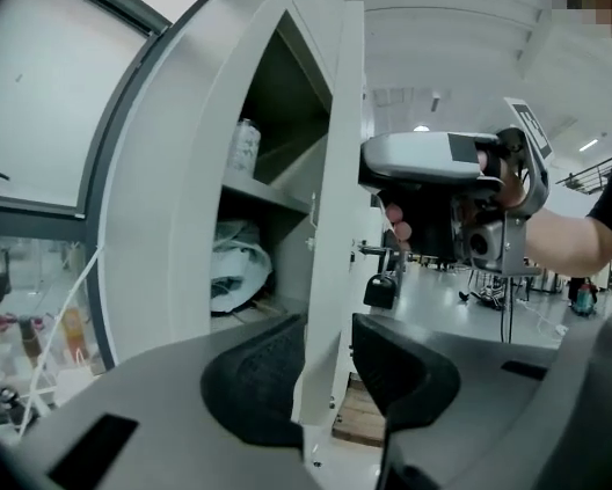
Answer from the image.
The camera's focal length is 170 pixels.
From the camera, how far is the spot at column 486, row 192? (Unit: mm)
roughly 82mm
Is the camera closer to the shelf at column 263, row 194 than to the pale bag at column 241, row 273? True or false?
true
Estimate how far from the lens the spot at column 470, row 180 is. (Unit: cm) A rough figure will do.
roughly 7cm
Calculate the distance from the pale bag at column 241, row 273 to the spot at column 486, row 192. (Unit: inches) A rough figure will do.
roughly 12in
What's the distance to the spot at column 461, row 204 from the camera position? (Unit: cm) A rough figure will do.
roughly 11cm
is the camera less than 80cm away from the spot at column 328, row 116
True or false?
true
